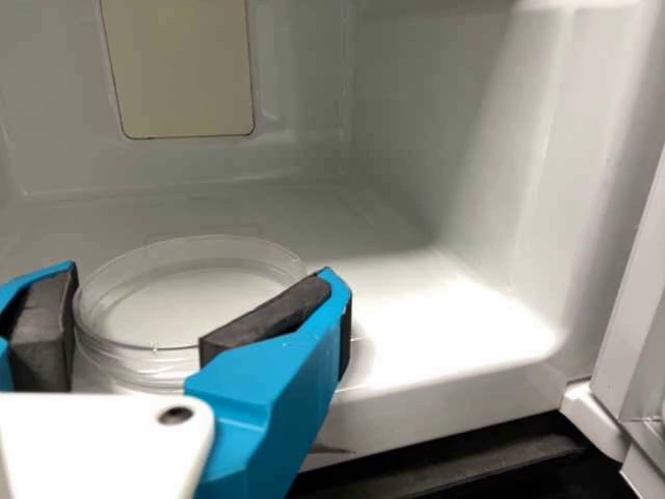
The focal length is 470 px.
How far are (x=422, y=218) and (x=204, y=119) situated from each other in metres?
0.20

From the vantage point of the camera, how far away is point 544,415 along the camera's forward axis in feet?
0.70

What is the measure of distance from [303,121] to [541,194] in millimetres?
247

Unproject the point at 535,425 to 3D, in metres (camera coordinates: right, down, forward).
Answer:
(0.094, 0.082, 0.214)

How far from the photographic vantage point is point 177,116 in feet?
1.27

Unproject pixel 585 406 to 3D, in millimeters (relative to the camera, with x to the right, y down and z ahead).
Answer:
(109, 68, 199)

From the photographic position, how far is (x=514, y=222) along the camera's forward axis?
0.21 metres

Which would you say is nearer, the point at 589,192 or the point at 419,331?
the point at 589,192

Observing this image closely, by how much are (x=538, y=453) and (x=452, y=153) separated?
0.15 metres

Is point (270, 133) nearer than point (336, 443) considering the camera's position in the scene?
No

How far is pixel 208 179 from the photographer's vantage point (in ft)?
1.35

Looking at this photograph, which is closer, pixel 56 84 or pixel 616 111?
pixel 616 111

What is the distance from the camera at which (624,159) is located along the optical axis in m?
0.16

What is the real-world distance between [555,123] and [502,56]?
4.8 cm

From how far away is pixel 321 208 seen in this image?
35.5 centimetres

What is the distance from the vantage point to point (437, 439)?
0.21 meters

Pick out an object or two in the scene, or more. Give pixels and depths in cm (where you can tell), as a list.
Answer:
- white incubator [468,177]: 25.0 cm
- clear petri dish [188,306]

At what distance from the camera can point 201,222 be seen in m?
0.34
